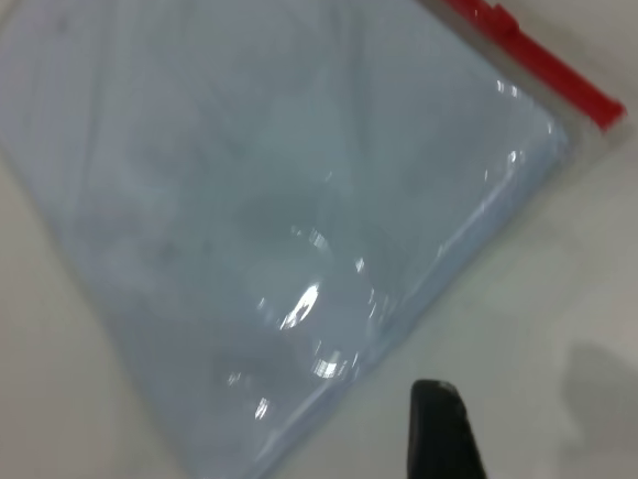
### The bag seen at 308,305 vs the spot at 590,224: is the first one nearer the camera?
no

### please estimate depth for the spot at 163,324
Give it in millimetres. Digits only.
321

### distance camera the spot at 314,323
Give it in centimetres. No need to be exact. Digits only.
28

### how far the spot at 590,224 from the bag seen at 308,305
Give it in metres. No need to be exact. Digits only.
0.11

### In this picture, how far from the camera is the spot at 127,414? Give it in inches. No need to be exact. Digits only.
13

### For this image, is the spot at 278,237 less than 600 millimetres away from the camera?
yes

